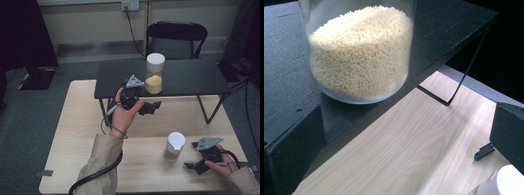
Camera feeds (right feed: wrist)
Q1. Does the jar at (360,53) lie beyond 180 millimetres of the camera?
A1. no

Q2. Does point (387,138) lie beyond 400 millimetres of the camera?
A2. no

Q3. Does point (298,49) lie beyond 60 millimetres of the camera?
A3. yes

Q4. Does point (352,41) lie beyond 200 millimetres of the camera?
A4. no

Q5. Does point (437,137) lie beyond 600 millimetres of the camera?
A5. no

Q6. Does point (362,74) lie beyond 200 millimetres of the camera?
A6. no

